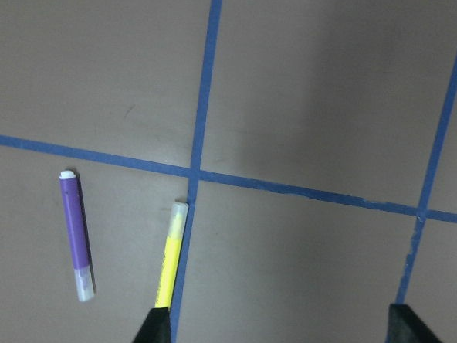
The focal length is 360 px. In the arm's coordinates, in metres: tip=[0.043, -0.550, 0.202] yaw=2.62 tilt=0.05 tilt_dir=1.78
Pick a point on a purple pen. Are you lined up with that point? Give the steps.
Purple pen: pixel (69, 187)
Going straight down, the gripper lands at: (255, 209)
Gap right in the picture ≈ -0.181 m
Gap up in the picture ≈ 0.031 m
Picture right, in the arm's axes = (cos(yaw), sin(yaw)) = (cos(2.62), sin(2.62)) = (-0.867, 0.498)
Picture up, in the arm's axes = (-sin(yaw), cos(yaw)) = (-0.498, -0.867)
Move = gap right · picture right + gap up · picture up = -0.181 · (-0.867, 0.498) + 0.031 · (-0.498, -0.867) = (0.141, -0.117) m
New position = tip + move = (0.043, -0.550) + (0.141, -0.117) = (0.184, -0.667) m
Distance to move = √(0.141² + (-0.117)²) = 0.183 m
Lined up (within 0.02 m)? 0.183 ≥ 0.02, so no
